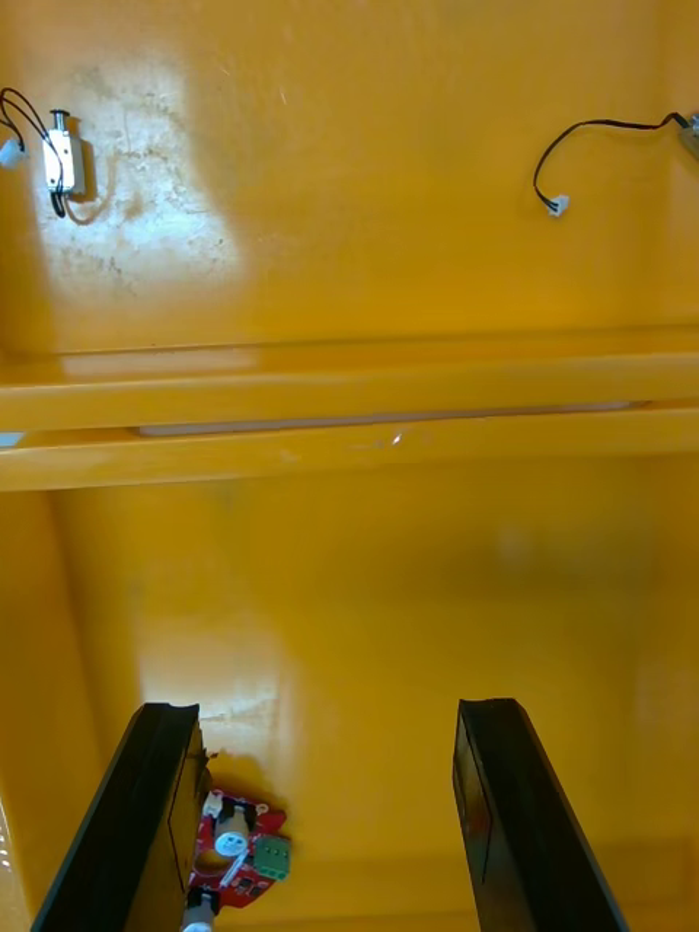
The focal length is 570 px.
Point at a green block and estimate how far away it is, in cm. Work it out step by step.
Location: (270, 855)
Edge pixels: (254, 858), (289, 858)
Size in the image = 289 - 254 = 35 px
Physical size ≈ 1.7 cm
Distance from the camera = focal length · physical size / size in the image = 570 · 1.7 / 35 = 27.7 cm
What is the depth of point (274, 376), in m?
0.175
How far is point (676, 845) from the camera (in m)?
0.298
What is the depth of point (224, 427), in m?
0.180
